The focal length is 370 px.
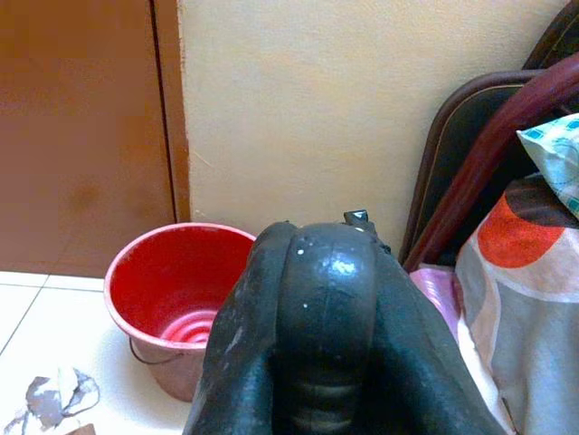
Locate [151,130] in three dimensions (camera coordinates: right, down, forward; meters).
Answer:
(-0.253, -0.146, 0.666)

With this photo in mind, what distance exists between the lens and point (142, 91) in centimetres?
61.6

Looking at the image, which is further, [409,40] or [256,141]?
[256,141]

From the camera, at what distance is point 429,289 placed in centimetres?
60.9

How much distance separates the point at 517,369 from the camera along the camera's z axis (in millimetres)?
447

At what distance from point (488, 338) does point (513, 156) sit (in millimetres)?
255

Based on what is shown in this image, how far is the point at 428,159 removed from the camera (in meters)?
0.621

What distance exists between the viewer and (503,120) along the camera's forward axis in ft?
1.626

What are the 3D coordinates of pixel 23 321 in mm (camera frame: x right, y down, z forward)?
(-618, 255, 841)

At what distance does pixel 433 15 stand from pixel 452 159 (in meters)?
0.218

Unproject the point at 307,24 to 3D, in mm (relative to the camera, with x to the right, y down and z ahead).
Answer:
(25, -275, 538)

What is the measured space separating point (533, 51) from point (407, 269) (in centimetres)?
40.0

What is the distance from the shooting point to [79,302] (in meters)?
0.894

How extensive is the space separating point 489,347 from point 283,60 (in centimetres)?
51.4

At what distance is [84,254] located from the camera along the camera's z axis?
87.8cm

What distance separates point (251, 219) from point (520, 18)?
1.899ft

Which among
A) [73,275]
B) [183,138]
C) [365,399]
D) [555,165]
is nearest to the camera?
[365,399]

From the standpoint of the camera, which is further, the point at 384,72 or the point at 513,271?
the point at 384,72

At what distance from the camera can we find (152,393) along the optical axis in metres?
0.763

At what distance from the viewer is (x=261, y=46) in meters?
0.561

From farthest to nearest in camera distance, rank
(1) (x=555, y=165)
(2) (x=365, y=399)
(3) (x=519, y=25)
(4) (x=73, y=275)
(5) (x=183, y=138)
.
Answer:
1. (4) (x=73, y=275)
2. (5) (x=183, y=138)
3. (3) (x=519, y=25)
4. (1) (x=555, y=165)
5. (2) (x=365, y=399)

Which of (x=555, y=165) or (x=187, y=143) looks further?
(x=187, y=143)

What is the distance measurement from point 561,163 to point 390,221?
1.198 feet
